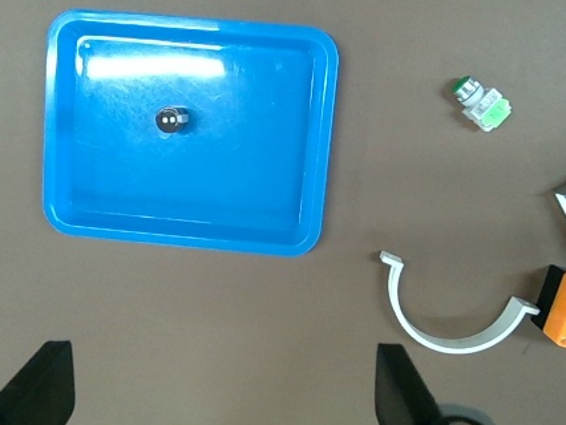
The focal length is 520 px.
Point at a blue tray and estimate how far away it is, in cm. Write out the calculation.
Position in the image: (233, 179)
Edges: (46, 119), (328, 144)
Span in pixels = √((328 - 46)² + (144 - 119)²) = 283 px
Actual span ≈ 33.0 cm
Distance = focal length × actual span / span in pixels = 520 × 33.0 / 283 = 60.6 cm
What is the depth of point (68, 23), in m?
0.586
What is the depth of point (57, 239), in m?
0.649
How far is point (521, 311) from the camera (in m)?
0.611
